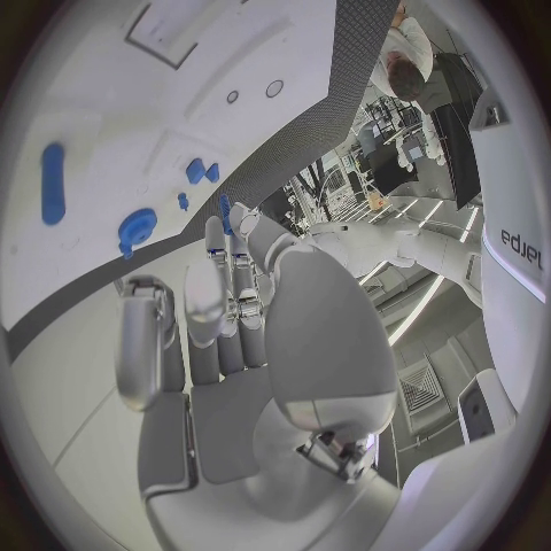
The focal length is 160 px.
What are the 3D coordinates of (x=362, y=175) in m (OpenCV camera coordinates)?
(2.119, -1.842, 2.913)

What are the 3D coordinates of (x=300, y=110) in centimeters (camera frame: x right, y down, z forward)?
(4.7, -20.6, 18.8)

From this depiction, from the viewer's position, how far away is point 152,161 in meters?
0.112

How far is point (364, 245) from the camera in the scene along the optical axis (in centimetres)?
31.5

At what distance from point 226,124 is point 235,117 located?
1.2 cm

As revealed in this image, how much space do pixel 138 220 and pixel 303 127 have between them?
318 mm

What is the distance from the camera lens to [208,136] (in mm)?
137

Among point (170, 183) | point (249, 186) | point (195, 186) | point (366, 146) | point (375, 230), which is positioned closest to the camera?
point (170, 183)

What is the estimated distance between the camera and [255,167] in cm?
31.2

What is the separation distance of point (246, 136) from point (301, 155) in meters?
0.279

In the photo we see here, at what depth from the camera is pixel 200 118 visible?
0.359 feet

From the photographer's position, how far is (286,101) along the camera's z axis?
0.152 metres

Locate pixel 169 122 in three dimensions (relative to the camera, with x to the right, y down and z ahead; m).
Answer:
(-0.086, -0.105, 0.090)

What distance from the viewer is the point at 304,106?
0.181 meters

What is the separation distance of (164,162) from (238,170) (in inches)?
6.81

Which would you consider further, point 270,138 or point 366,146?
point 366,146

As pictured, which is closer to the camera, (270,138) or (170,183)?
(170,183)

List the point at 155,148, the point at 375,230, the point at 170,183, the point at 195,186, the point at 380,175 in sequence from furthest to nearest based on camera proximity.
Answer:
the point at 380,175
the point at 375,230
the point at 195,186
the point at 170,183
the point at 155,148

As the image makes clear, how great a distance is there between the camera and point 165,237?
11.70 inches

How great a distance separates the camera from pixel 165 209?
0.209m

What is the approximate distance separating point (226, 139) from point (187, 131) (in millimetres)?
61

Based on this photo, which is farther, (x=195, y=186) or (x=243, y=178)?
(x=243, y=178)

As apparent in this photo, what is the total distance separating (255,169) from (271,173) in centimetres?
10.7
